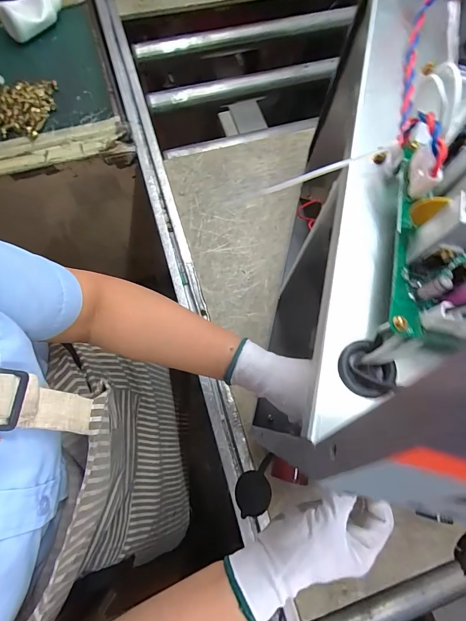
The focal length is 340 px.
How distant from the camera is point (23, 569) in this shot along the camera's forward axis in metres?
0.236

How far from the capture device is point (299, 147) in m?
0.615

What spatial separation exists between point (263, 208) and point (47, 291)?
1.302ft

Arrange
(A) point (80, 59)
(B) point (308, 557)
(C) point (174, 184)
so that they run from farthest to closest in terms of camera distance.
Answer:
(A) point (80, 59) → (C) point (174, 184) → (B) point (308, 557)

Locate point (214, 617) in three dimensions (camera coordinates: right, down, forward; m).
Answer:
(-0.015, 0.251, 0.287)

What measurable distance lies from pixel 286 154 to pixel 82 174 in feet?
1.265

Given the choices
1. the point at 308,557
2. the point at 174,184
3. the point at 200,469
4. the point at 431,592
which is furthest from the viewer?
the point at 200,469

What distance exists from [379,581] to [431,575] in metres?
0.077

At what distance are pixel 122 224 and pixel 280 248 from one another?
0.416 m

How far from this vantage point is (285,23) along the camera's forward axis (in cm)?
77.0

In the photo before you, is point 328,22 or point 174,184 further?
point 328,22

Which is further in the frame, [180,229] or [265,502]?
[180,229]

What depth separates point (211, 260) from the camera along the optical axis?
542 millimetres

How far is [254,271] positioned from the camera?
54.2 cm

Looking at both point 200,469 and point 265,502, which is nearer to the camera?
point 265,502

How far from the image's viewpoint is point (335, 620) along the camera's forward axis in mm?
431

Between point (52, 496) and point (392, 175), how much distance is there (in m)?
0.338

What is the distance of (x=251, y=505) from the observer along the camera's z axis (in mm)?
347

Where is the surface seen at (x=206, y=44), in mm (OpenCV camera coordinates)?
(-61, -618, 753)

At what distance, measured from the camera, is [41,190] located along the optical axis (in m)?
0.625

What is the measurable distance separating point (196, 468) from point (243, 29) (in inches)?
49.66

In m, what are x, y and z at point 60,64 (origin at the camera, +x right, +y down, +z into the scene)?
(-0.353, -0.503, 0.663)

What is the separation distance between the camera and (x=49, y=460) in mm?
257
